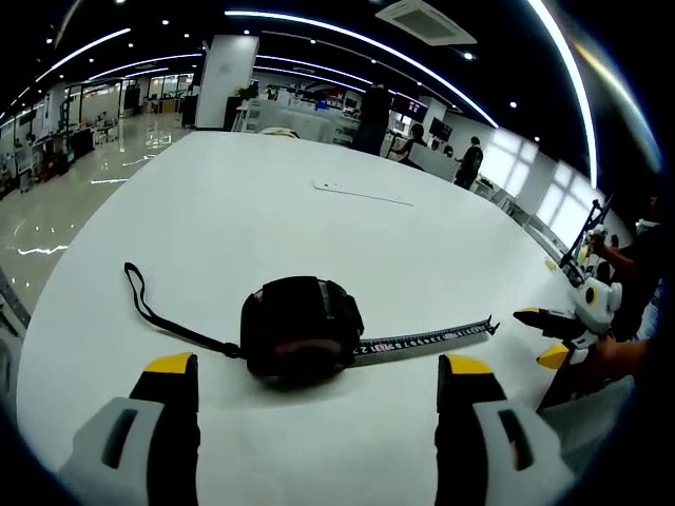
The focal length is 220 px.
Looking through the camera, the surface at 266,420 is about 12.8 centimeters away.
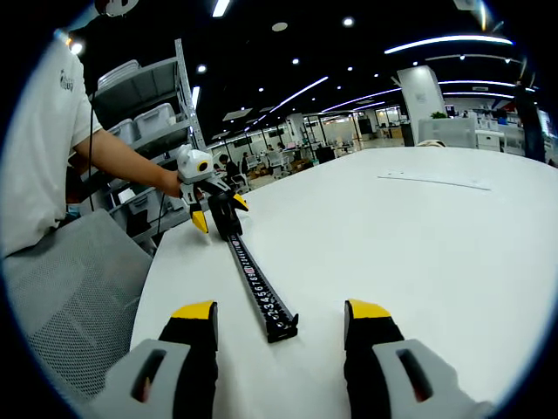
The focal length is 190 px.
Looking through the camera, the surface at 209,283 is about 21.9 centimeters away.
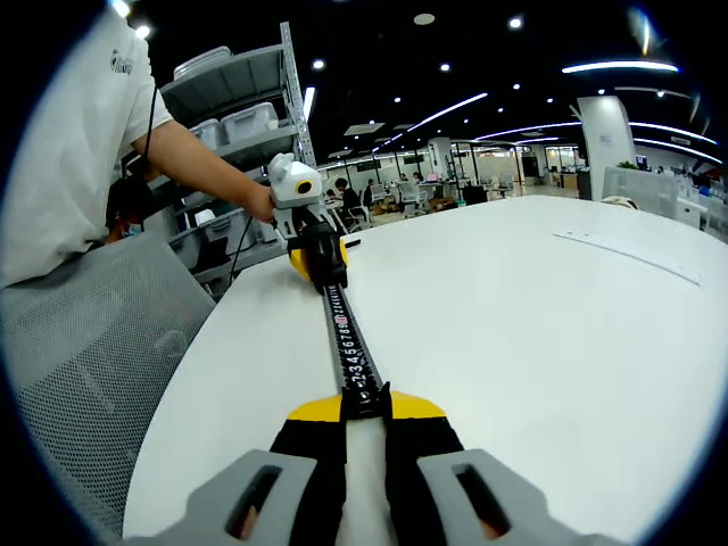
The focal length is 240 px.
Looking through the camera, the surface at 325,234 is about 30.2 centimeters away.
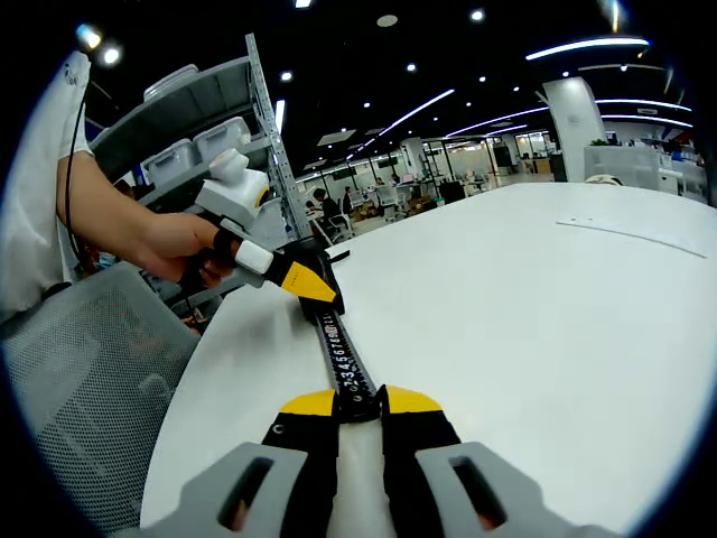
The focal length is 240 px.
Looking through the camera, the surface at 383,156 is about 525.1 centimeters away.
